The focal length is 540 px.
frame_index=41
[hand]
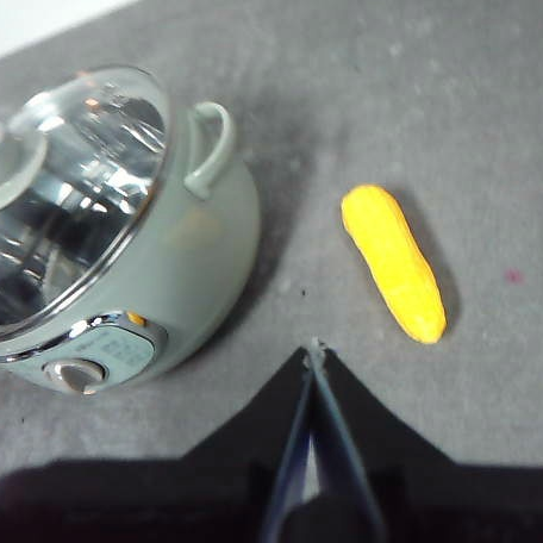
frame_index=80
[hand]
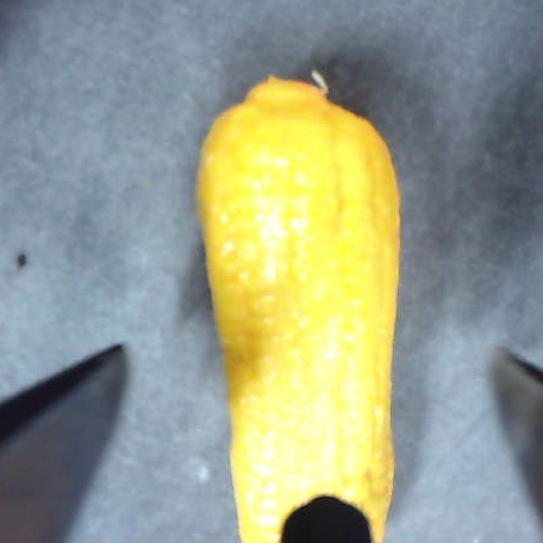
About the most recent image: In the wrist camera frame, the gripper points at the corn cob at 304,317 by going up.
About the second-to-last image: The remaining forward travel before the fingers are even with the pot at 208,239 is 25.4 cm.
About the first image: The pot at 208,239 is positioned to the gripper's left.
